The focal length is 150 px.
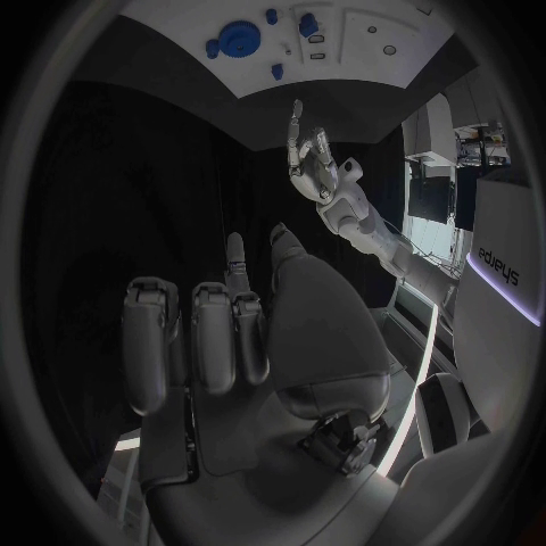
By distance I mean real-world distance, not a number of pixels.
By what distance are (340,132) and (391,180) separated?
41.66 inches

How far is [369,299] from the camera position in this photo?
54.23 inches

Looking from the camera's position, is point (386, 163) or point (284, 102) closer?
point (284, 102)

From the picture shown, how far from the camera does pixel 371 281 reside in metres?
1.305

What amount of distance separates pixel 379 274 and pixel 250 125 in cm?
147.7

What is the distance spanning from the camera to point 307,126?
1.444 feet

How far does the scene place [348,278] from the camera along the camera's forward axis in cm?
127.4

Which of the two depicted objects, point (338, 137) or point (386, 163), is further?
point (386, 163)

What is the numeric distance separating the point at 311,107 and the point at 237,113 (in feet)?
0.673

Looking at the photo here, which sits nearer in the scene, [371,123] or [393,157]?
[371,123]

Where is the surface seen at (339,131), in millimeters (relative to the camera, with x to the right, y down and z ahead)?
(264, -426, 449)

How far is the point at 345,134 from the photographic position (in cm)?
47.1

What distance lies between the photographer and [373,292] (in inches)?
53.07

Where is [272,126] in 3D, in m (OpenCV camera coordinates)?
(0.010, -0.397, 0.432)

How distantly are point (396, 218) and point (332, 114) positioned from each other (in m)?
1.291

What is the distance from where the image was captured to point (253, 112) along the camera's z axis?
1.103 ft

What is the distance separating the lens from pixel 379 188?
3.576 feet
